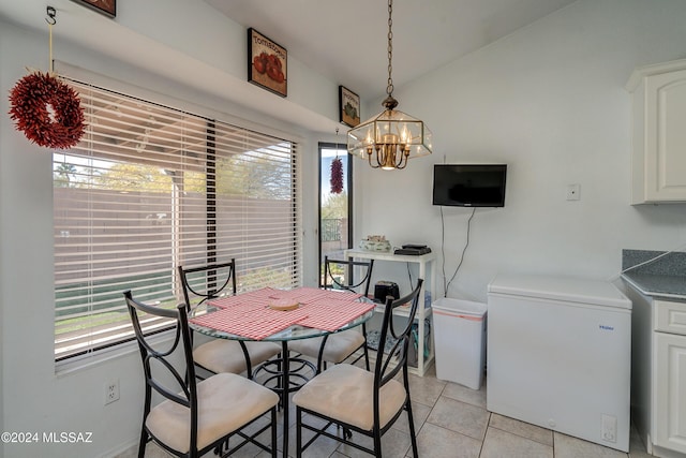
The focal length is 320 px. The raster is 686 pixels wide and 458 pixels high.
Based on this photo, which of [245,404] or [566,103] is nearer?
[245,404]

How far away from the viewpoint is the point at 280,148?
2969 mm

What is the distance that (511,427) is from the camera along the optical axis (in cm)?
202

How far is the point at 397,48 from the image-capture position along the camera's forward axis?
2541 mm

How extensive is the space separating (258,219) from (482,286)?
2.05 meters

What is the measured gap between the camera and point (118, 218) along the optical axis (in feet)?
6.10

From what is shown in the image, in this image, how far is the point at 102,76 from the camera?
1.74m

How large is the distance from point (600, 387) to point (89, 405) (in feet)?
9.23

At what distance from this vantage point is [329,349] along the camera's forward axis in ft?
7.02

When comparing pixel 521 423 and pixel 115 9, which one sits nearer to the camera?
pixel 115 9

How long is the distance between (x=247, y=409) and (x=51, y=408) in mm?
990

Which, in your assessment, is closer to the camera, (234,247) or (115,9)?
(115,9)

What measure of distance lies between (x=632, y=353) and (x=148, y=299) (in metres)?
3.18

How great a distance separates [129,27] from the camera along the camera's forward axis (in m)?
1.48

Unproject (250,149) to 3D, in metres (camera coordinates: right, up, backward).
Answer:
(-0.77, 0.66, -2.67)

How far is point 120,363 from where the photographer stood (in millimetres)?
1799

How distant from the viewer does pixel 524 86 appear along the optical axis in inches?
103

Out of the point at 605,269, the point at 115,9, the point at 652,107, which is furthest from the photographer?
the point at 605,269

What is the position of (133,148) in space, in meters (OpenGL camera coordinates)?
(-1.25, 0.48, -1.93)

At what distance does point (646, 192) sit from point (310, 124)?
8.23ft

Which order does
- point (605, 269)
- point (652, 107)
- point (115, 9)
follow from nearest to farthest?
point (115, 9) < point (652, 107) < point (605, 269)

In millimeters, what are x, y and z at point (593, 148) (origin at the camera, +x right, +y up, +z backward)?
(1850, 594, -2379)

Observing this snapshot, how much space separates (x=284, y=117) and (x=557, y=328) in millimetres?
2530
